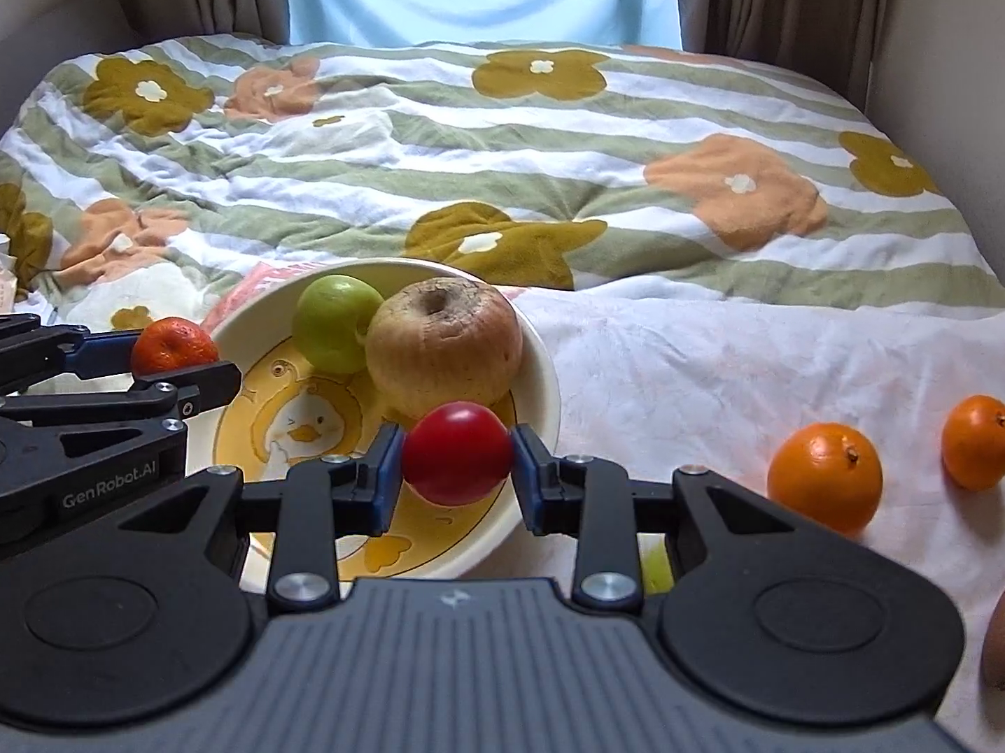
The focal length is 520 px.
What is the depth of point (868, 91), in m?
0.945
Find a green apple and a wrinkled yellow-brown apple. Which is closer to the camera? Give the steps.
Green apple: at (335, 331), depth ≈ 25.8 cm
Wrinkled yellow-brown apple: at (447, 348), depth ≈ 21.6 cm
Comparison: 21.6 < 25.8
Closer to the camera: wrinkled yellow-brown apple
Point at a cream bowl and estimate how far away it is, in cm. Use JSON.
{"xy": [542, 373], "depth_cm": 23.8}
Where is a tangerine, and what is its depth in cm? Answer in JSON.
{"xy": [172, 345], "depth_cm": 18.6}
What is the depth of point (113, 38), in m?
1.125
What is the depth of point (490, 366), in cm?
22.2
